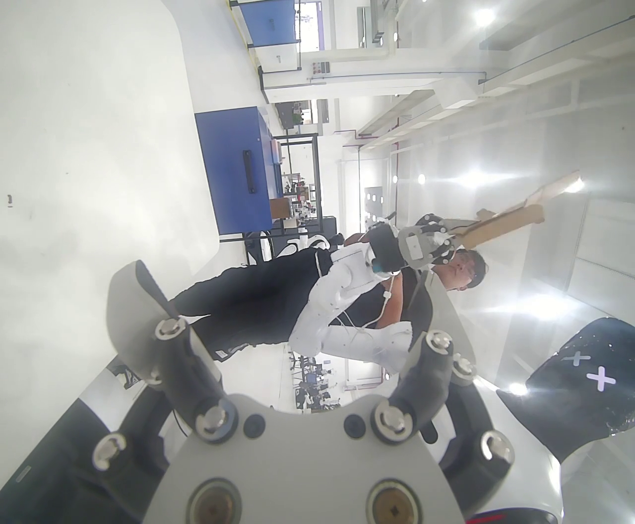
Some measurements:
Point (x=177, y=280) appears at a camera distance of 47.7 centimetres.
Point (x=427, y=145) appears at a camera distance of 592.2 centimetres.
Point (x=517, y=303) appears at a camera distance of 418.9 centimetres.
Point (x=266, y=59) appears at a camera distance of 496.0 centimetres.
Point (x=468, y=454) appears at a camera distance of 6.4 centimetres.
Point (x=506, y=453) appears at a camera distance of 6.1 centimetres.
